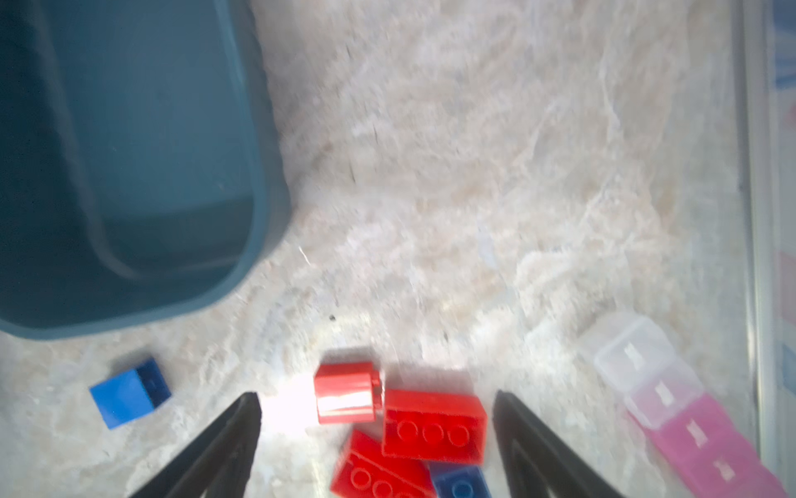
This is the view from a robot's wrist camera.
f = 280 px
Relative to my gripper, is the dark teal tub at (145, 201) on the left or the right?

left

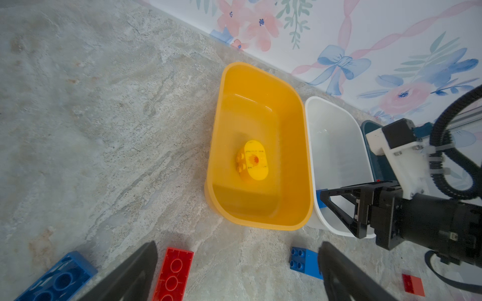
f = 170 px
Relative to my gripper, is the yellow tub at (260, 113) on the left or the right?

right

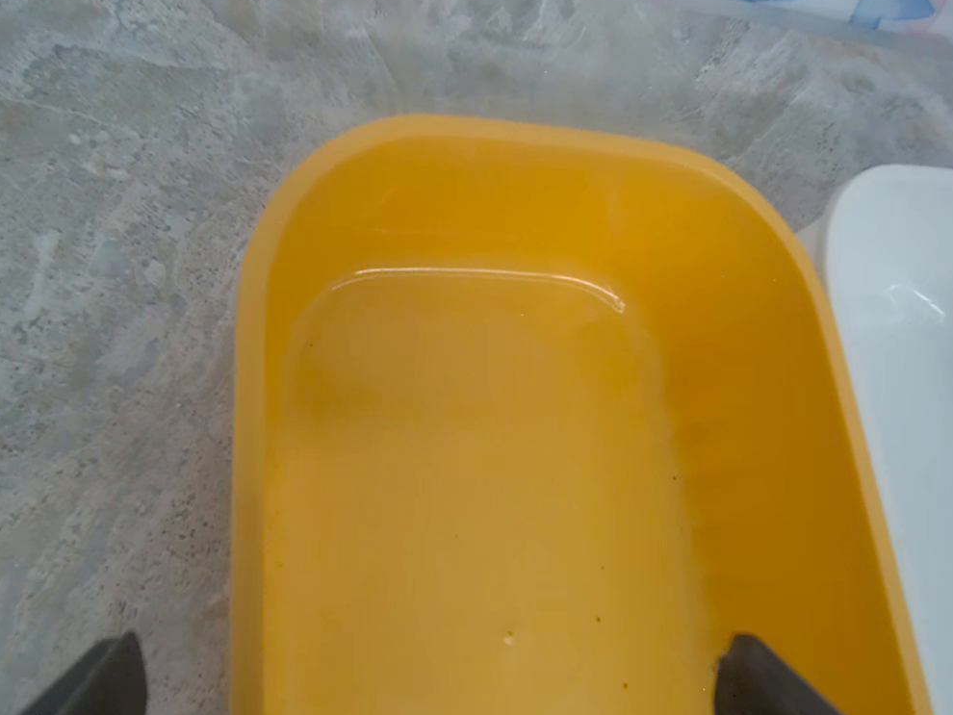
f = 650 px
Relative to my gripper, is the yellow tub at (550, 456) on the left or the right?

right

